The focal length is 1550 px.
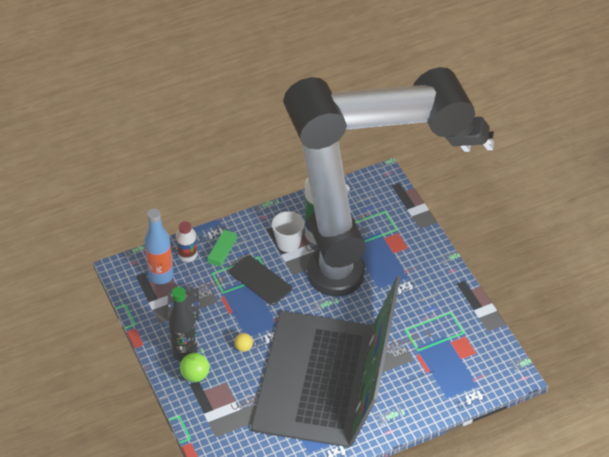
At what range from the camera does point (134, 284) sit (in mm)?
3784

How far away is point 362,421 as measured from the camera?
339.3 cm

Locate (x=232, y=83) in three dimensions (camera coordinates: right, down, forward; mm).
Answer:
(-250, -504, 5399)

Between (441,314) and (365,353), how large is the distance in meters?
0.222

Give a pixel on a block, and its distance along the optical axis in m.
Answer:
(222,248), 3.831 m

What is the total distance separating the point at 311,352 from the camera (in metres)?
3.638

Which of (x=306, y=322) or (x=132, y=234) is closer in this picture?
(x=306, y=322)

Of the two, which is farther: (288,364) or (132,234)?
(132,234)

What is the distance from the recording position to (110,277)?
12.459ft

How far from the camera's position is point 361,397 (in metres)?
3.509

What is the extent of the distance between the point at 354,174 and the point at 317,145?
69.0 cm

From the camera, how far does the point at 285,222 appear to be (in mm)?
3851

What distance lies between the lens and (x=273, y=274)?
3.792 meters

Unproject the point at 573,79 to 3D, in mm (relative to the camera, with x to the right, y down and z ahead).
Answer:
(936, -518, 5407)

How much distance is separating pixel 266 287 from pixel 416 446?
0.937 m

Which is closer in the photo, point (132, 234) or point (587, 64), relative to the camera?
point (132, 234)

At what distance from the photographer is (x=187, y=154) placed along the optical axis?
204.09 inches

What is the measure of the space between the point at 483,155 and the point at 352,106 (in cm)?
191.6
